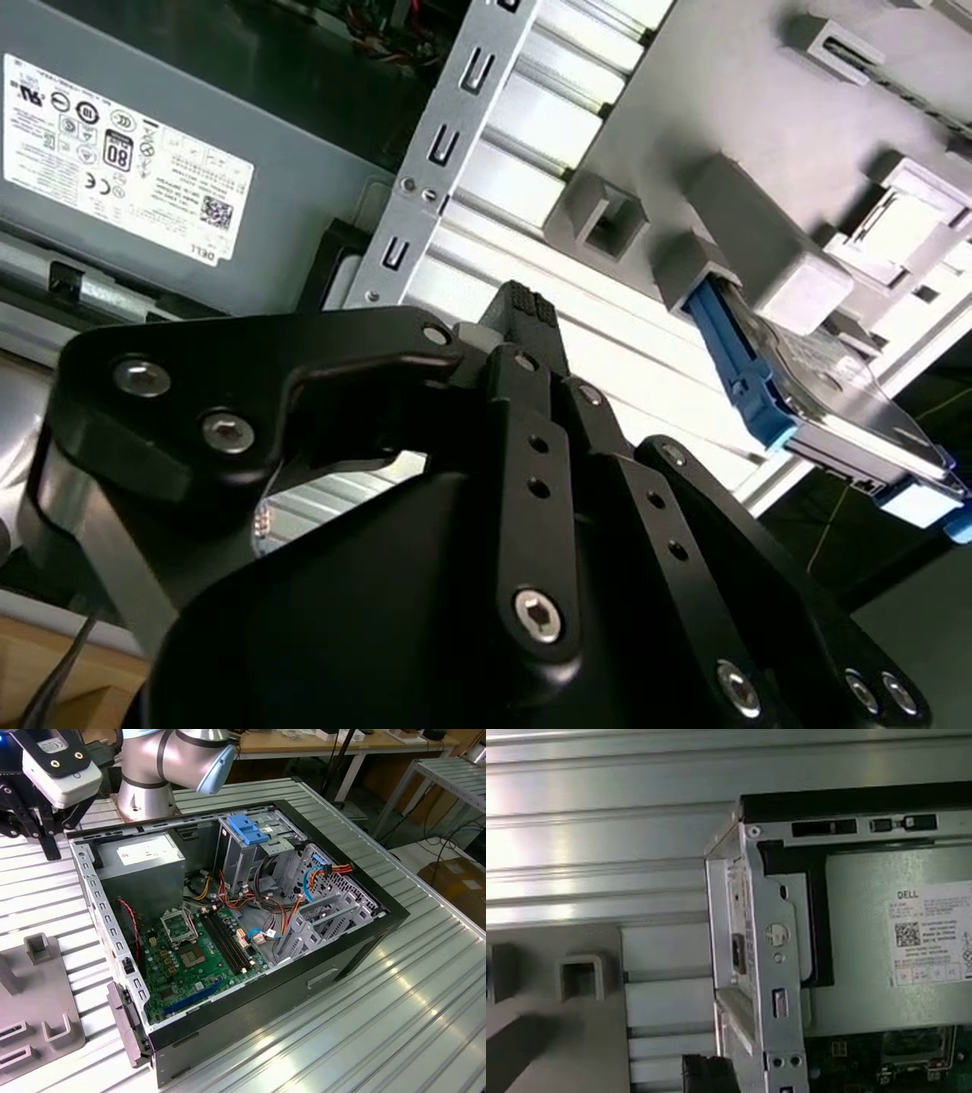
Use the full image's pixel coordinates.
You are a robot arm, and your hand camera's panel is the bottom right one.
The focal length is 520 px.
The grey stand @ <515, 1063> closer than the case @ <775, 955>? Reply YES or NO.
NO.
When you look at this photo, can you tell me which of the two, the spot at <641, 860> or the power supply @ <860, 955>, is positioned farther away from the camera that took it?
The spot at <641, 860>.
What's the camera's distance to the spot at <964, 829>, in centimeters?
22.3 cm.
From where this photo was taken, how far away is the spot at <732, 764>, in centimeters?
38.0 cm.
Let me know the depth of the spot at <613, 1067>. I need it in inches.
14.3 in.
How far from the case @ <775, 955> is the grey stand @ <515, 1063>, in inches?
7.4 in.
